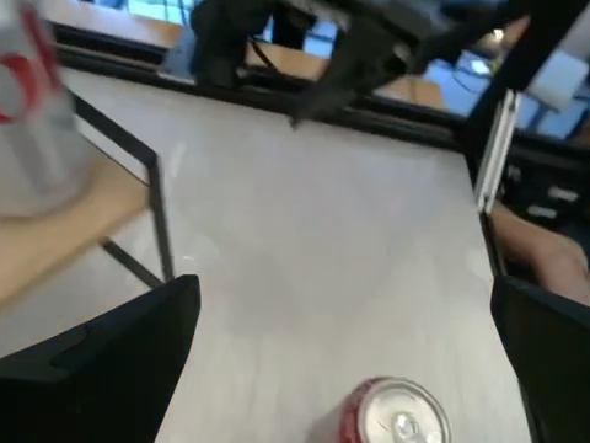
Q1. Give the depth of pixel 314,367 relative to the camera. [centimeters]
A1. Close to 35.5 cm.

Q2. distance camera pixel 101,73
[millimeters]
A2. Pixel 101,73 sits about 540 mm away.

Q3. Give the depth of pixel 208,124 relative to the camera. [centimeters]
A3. Depth: 51.8 cm.

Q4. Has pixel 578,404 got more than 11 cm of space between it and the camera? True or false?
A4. False.

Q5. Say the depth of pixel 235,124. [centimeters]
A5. Depth: 52.8 cm.

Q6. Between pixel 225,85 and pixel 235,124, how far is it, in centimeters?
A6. It's about 5.6 cm.

